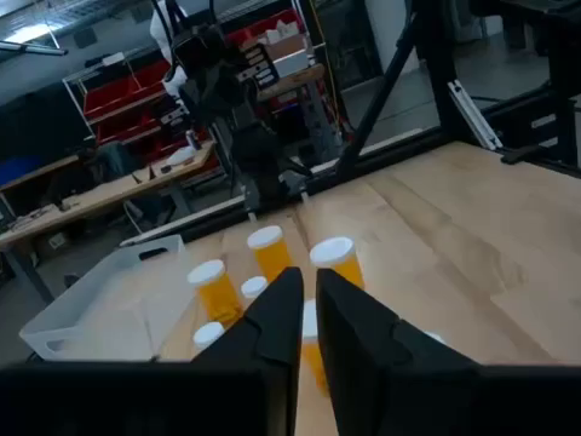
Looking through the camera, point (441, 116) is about 0.74 m away.
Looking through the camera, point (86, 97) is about 4.35 m away.
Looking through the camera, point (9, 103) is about 4.69 m away.
